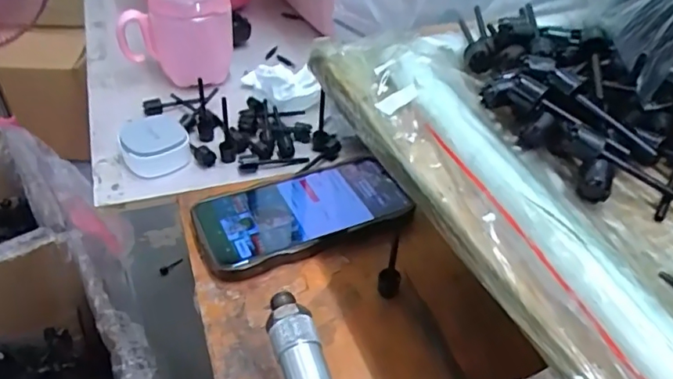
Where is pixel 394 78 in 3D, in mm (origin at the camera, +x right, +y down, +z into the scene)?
(34, -65, 315)

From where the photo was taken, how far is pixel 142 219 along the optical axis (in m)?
1.317

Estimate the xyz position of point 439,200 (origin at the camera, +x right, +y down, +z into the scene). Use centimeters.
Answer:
(4.8, 0.5, 25.1)

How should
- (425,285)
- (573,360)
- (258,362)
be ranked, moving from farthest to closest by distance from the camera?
(425,285), (258,362), (573,360)

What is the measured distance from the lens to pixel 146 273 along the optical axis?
1250 mm

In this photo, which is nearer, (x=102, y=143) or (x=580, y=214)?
(x=580, y=214)

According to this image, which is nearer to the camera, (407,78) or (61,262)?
(407,78)

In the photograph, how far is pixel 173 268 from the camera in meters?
1.262

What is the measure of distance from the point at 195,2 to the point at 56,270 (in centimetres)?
46.5

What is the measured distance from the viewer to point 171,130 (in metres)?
0.464

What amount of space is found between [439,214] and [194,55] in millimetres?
416

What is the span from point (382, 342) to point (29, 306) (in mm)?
618

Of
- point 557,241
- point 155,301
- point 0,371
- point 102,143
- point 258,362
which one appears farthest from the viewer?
point 155,301

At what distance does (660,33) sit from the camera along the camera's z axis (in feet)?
0.850

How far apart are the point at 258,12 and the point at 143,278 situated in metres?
0.771

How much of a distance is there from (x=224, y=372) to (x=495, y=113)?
0.219 metres

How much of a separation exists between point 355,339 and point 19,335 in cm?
63.1

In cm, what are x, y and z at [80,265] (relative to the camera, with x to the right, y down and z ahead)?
(-33.3, 9.9, 69.2)

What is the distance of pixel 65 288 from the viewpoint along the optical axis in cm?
78.4

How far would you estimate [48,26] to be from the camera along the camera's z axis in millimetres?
1347

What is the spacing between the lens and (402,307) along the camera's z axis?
1.198 feet

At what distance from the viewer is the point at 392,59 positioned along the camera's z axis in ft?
1.054
